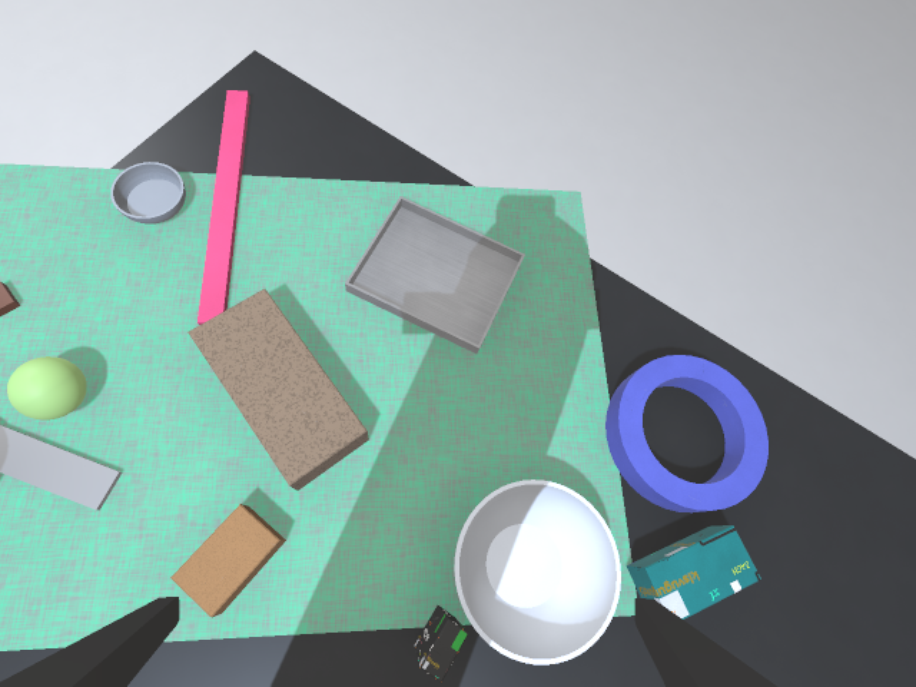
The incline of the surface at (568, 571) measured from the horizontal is 40°.
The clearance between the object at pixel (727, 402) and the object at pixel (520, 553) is 5 cm.
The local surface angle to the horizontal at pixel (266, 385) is 0°.
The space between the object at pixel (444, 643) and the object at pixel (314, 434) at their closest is 11 cm.
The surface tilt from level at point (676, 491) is 0°.
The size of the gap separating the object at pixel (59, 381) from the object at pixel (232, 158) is 7 cm.
